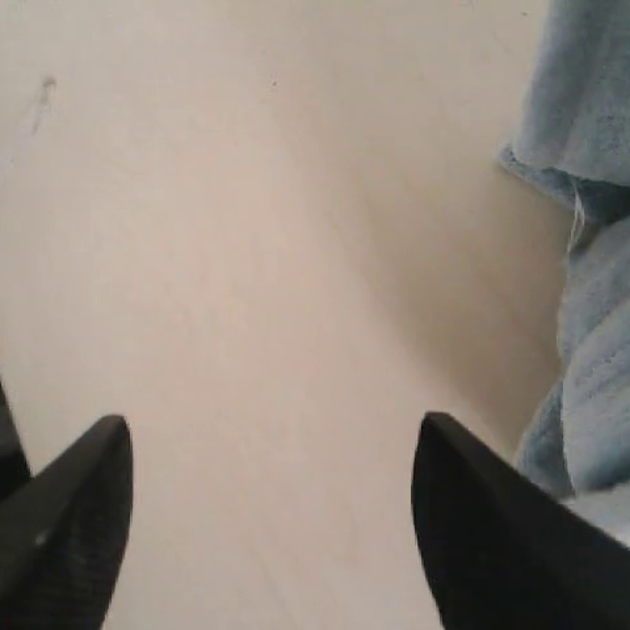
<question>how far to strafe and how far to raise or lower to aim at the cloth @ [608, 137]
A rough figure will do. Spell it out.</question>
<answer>Right: one hundred twenty-seven millimetres / up: forty millimetres</answer>
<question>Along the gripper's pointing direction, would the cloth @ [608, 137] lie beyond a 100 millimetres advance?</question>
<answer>Yes</answer>
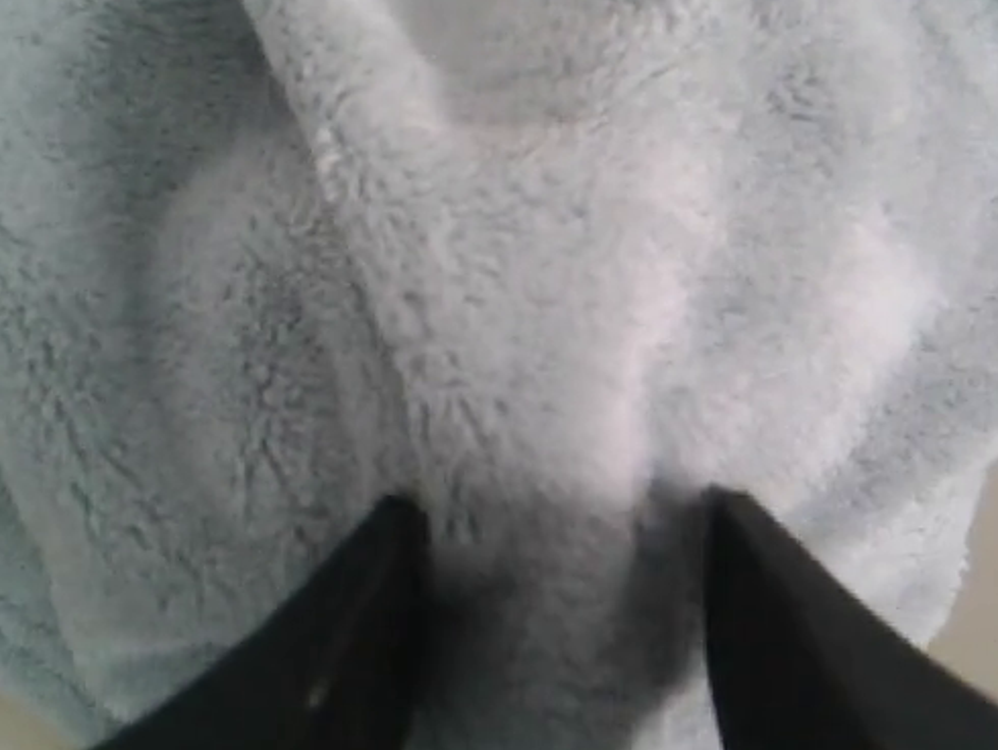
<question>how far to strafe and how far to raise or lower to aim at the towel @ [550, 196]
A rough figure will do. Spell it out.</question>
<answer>Left: one millimetre / up: forty-four millimetres</answer>
